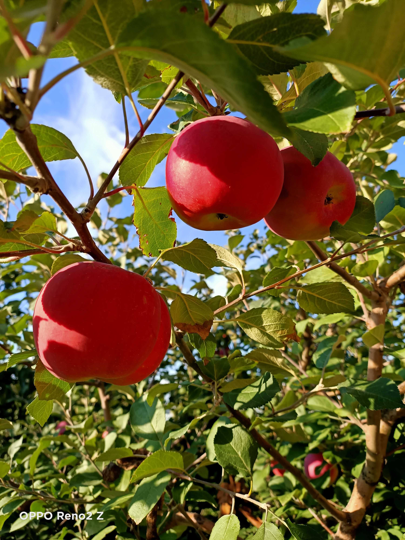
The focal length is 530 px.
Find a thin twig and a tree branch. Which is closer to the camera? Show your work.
Thin twig: pixel (128, 149), depth ≈ 29.6 cm
Tree branch: pixel (304, 271), depth ≈ 42.5 cm
Depths: 29.6 < 42.5
Answer: thin twig
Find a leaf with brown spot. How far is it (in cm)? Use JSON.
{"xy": [192, 315], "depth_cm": 40.7}
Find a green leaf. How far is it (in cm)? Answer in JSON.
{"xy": [203, 61], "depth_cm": 20.9}
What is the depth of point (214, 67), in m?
0.208
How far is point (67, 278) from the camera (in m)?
0.319
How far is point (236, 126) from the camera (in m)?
0.313
